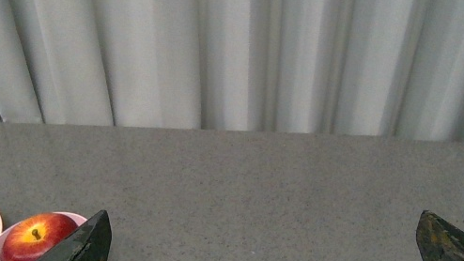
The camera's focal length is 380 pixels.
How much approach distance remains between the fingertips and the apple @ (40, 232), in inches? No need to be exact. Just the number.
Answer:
8
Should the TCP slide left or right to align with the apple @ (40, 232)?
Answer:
left
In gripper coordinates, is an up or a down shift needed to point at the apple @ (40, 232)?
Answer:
down
